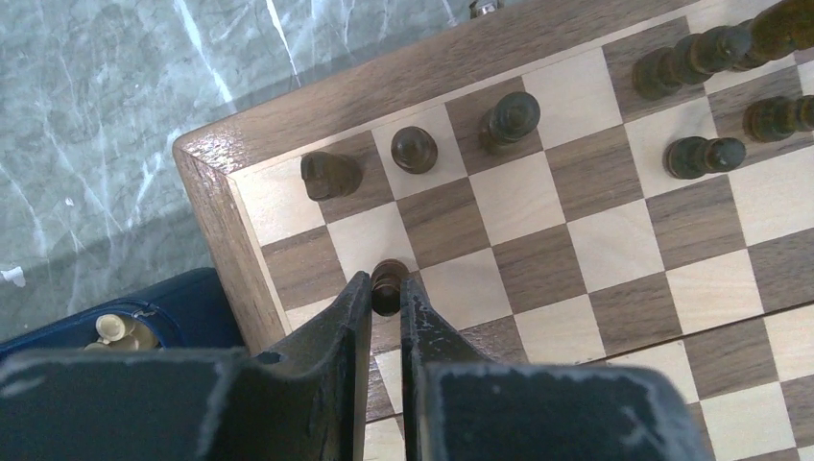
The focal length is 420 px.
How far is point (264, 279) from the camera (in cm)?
17.8
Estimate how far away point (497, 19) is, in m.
0.155
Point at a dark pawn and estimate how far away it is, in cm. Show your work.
Location: (414, 149)
Edge pixels: (398, 165), (429, 135)
Apparent size = sqrt((429 - 398)^2 + (165 - 135)^2) = 43 px
Physical size: about 1.4 cm
Distance from the camera = focal length * physical size / apparent size = 420 * 1.4 / 43 = 13.7 cm
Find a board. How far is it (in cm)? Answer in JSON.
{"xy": [586, 259], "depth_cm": 16.4}
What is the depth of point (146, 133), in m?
0.200
